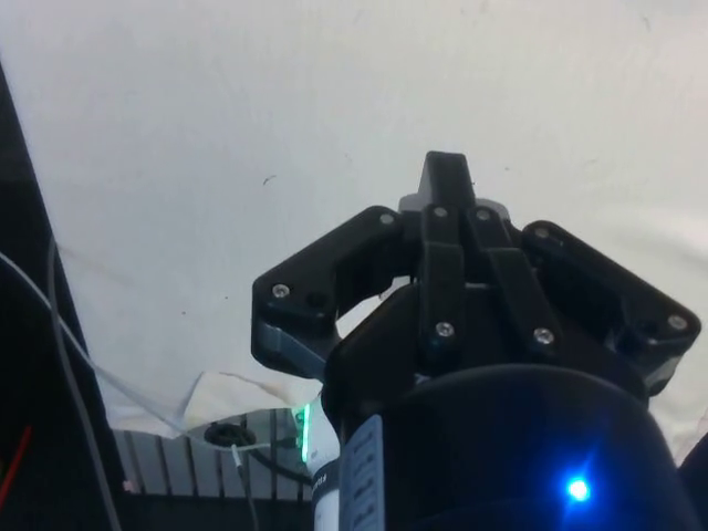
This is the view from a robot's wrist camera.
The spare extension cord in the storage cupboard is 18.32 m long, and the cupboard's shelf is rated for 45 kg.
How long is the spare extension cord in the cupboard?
The spare extension cord is 18.32 m long.
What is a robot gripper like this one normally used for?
It is used for grasping and holding objects.
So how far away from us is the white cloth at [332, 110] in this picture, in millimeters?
593
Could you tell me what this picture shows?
A black robot gripper with a glowing blue light is seen over a white, cloth-like surface, with some cables and a slatted area near the bottom left.
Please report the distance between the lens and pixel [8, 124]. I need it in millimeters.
626
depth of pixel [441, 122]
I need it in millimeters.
599
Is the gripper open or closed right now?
It looks closed.
